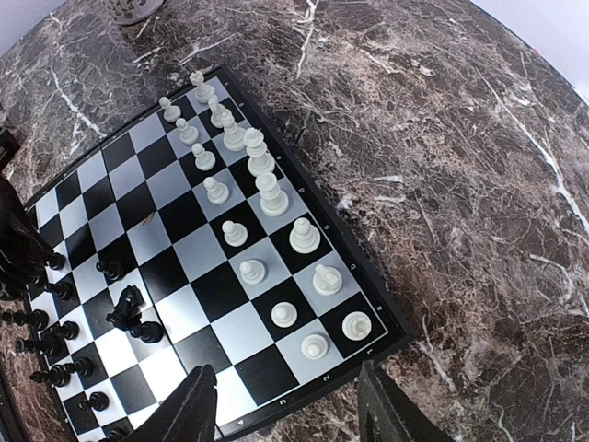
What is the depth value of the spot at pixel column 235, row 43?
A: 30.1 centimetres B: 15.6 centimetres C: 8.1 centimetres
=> A
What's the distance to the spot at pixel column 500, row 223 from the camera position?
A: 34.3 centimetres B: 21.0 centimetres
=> B
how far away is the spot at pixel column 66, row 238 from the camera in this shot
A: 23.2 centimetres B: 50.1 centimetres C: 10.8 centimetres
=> A
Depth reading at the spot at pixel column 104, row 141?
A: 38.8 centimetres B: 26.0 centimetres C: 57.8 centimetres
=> B
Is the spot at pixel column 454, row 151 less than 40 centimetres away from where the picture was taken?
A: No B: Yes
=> B
